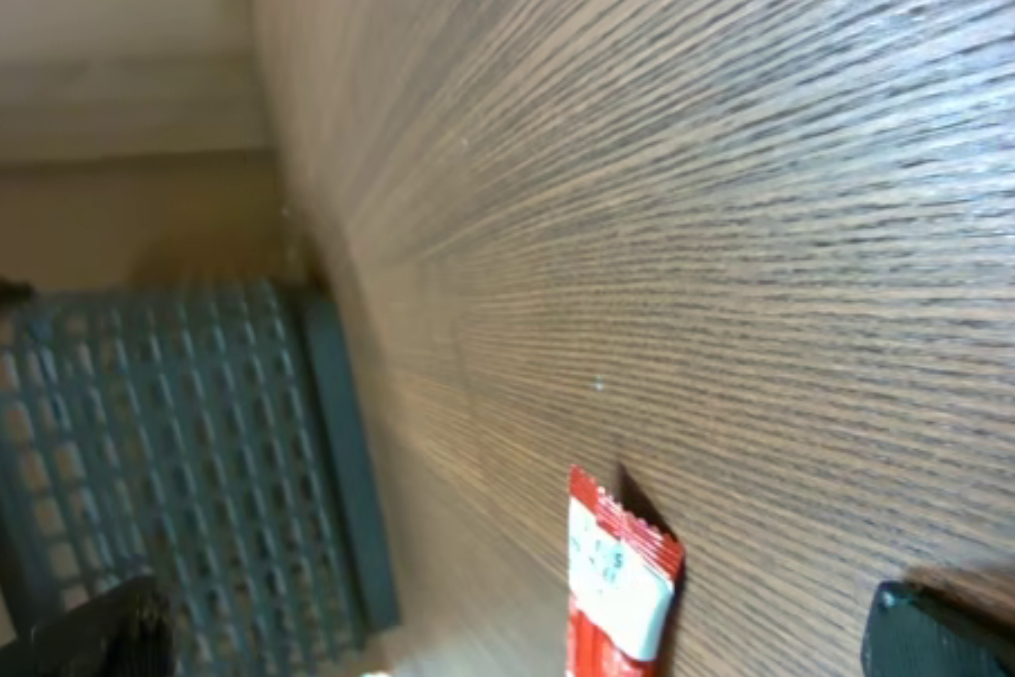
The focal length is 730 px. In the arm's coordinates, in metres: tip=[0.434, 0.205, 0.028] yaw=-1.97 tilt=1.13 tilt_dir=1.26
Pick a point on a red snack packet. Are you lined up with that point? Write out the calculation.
Red snack packet: at (628, 557)
Where the gripper would land, going straight down: (789, 513)
Offset right in the image ≈ -0.035 m
Offset up in the image ≈ -0.040 m
Image right, in the arm's axes = (cos(yaw), sin(yaw)) = (cos(-1.97), sin(-1.97)) = (-0.389, -0.921)
Image up, in the arm's axes = (-sin(yaw), cos(yaw)) = (0.921, -0.389)
Move = offset right · image right + offset up · image up = -0.035 · (-0.389, -0.921) + (-0.040) · (0.921, -0.389) = (-0.023, 0.048) m
Target = tip + move = (0.434, 0.205) + (-0.023, 0.048) = (0.411, 0.253) m
Length of the move = √((-0.023)² + 0.048²) = 0.053 m
Lined up (within 0.02 m)? 0.053 ≥ 0.02, so no
